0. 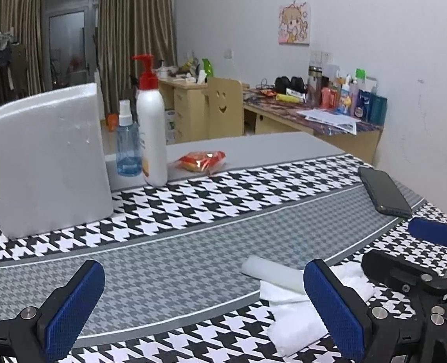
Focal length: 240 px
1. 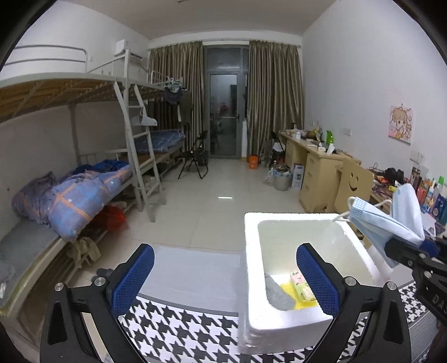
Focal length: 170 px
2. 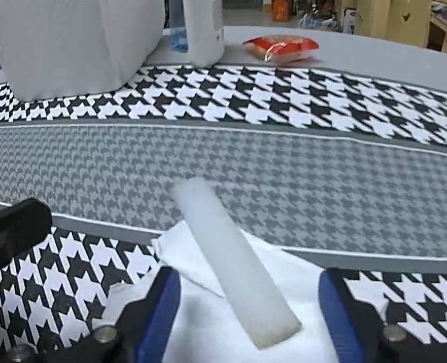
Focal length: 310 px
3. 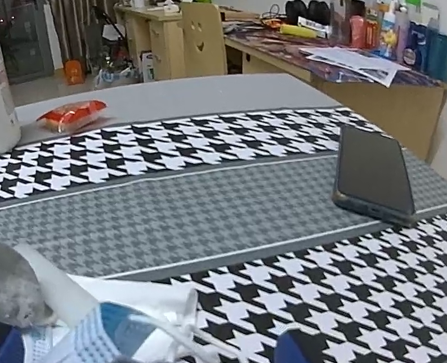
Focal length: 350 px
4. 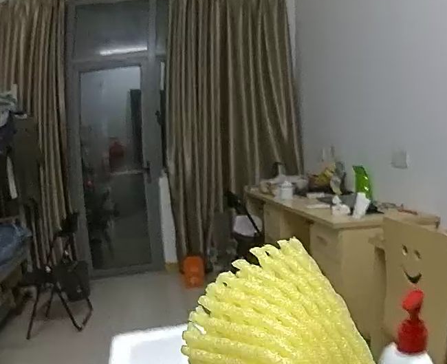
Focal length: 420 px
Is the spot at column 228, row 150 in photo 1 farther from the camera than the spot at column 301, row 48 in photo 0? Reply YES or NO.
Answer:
YES
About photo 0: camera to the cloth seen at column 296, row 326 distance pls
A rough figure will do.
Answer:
approx. 0.17 m
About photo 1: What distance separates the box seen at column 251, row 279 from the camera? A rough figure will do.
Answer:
approx. 0.15 m
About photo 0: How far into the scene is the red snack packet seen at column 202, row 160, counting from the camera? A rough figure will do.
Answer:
approx. 0.40 m
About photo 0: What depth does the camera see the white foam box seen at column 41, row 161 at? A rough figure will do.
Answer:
approx. 0.21 m
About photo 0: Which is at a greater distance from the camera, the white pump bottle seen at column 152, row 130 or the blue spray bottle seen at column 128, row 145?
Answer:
the blue spray bottle
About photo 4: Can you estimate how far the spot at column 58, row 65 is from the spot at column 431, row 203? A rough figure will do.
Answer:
approx. 3.17 m
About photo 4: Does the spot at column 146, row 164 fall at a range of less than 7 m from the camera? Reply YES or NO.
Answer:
YES
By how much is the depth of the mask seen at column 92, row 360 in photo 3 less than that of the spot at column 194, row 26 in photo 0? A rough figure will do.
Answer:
2.48 m
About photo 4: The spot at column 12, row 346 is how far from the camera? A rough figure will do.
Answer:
approx. 2.41 m
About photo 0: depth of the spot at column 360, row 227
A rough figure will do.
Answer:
approx. 0.29 m
